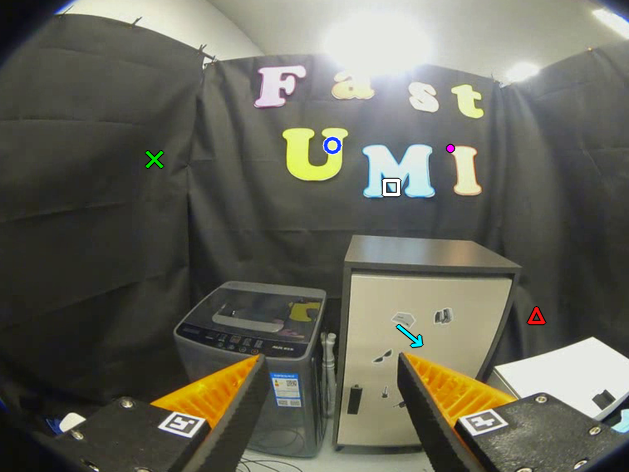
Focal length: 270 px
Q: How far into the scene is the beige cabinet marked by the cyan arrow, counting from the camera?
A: about 563 mm
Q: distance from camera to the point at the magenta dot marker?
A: about 1198 mm
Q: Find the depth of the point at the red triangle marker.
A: about 883 mm
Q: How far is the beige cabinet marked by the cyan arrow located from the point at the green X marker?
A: about 1205 mm
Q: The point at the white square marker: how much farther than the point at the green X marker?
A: about 304 mm
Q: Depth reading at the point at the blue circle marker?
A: about 1276 mm
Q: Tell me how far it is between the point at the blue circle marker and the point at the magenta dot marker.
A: about 604 mm
